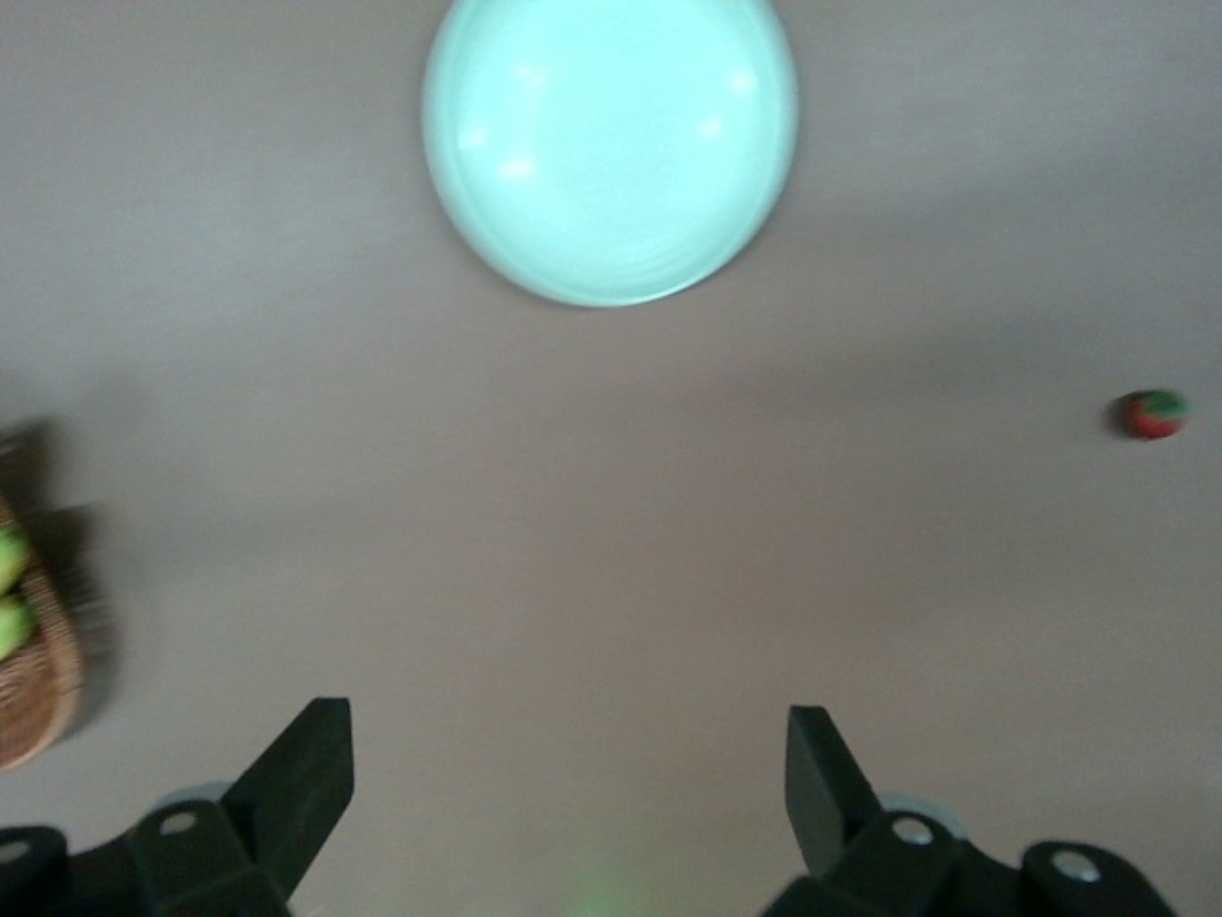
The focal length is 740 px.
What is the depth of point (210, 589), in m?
0.514
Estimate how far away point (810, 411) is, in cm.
49.2
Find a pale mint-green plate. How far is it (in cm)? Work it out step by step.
Location: (608, 138)
Endpoints: (428, 152), (791, 152)
Size in the image = 791 - 428 = 363 px
Physical size: about 20.5 cm
Distance from the camera = focal length * physical size / size in the image = 740 * 20.5 / 363 = 41.8 cm
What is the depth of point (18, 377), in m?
0.464
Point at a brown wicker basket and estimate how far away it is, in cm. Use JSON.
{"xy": [44, 673], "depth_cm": 51.2}
